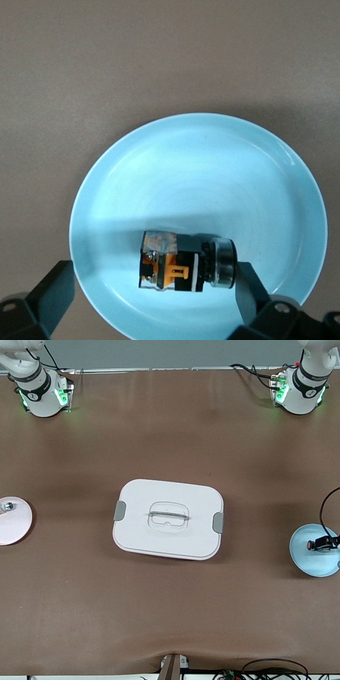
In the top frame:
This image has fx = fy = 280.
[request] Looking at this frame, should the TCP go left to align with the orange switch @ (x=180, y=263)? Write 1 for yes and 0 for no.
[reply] 0
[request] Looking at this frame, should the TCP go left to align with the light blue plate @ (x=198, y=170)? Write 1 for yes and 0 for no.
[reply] 0
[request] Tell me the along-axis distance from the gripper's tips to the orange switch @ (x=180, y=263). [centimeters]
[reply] 2.0 cm
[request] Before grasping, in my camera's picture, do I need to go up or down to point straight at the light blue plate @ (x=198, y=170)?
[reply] up
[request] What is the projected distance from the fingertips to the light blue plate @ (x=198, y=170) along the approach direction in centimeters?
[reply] 4.3 cm
